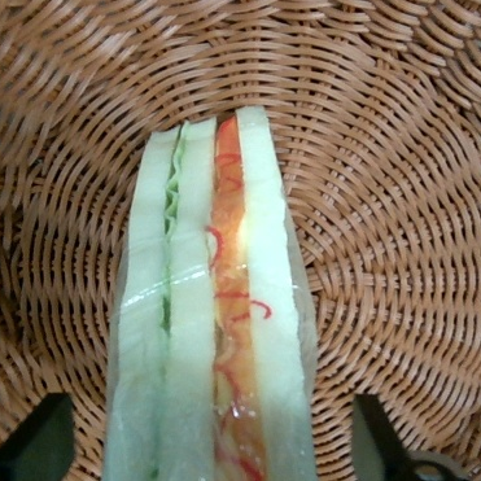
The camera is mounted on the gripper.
Question: Move the end effector until it points at the reddish-brown wicker basket at pixel [459, 184] — how far in each direction, sideways and vertical?
Options: right: 0.097 metres, up: 0.068 metres | left: 0.097 metres, down: 0.068 metres | right: 0.097 metres, down: 0.068 metres | left: 0.097 metres, up: 0.068 metres
Answer: right: 0.097 metres, up: 0.068 metres

Question: Check the distance from my fingertips to the sandwich at pixel [211, 341].
Options: 0.043 metres | 0.021 metres | 0.030 metres | 0.061 metres
Answer: 0.043 metres

Question: Along the approach vector, what's the offset from the TCP to the reddish-brown wicker basket at pixel [459, 184]?
Options: 0.055 metres | 0.026 metres
Answer: 0.055 metres

